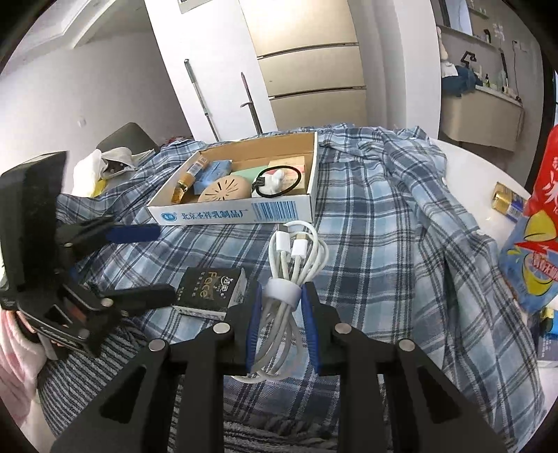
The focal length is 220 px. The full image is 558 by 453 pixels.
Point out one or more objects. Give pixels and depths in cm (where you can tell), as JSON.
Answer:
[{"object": "black box", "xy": [209, 293], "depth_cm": 17.5}, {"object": "coiled white charging cable", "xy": [296, 265]}, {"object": "blue plaid shirt", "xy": [384, 261], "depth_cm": 17.9}, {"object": "grey striped cloth", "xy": [87, 366]}]

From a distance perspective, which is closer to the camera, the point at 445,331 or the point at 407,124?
the point at 445,331

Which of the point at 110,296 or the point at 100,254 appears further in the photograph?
the point at 100,254

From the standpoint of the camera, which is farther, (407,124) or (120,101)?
(120,101)

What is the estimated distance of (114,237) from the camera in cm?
15.9

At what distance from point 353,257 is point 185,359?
0.170 m

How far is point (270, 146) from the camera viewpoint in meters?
0.365

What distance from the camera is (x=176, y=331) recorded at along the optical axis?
17.5cm

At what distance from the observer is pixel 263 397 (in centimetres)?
12.2

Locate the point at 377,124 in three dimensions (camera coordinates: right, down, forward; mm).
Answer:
(778, -855, 1403)

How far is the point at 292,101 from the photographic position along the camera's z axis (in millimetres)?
983

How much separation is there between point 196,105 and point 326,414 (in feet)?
6.552

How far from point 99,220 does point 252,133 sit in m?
1.722

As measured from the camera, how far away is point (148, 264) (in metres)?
0.248

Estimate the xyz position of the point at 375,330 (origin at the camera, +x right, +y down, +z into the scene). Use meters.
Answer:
(0.074, 0.075, 0.141)

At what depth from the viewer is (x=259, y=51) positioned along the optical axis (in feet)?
2.611

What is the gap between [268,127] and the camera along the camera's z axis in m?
1.606

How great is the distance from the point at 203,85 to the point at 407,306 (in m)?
1.907
